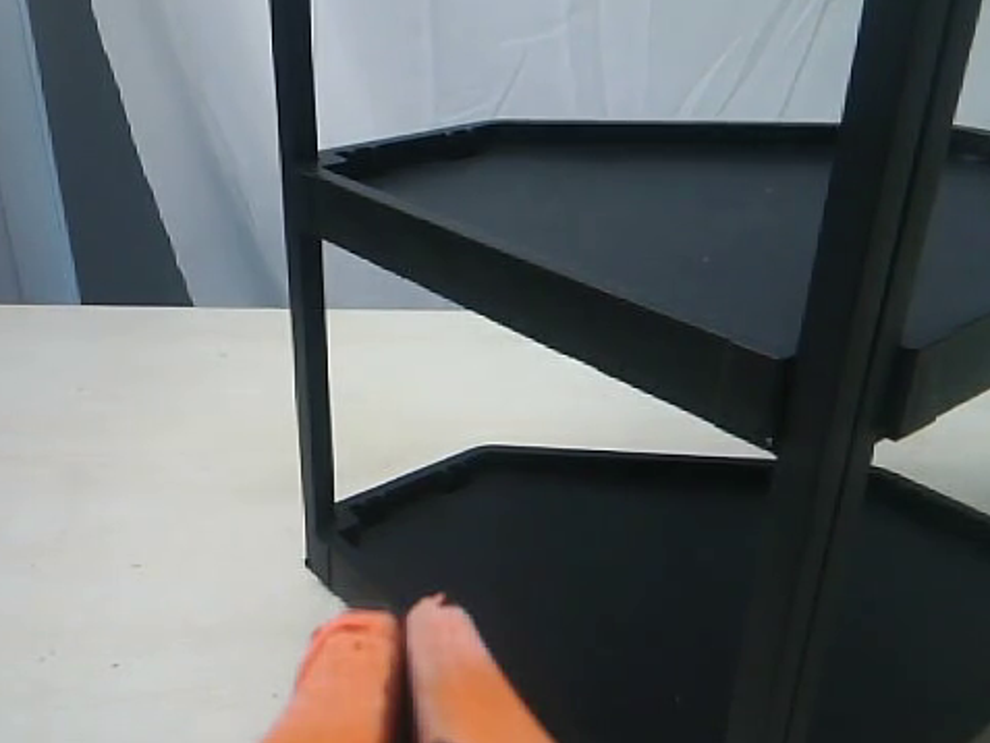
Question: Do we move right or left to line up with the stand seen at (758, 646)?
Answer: right

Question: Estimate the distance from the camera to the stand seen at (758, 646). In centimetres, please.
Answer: 25.6 cm

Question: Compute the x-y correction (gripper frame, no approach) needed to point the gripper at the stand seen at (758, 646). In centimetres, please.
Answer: 8.9 cm to the right, 7.5 cm down

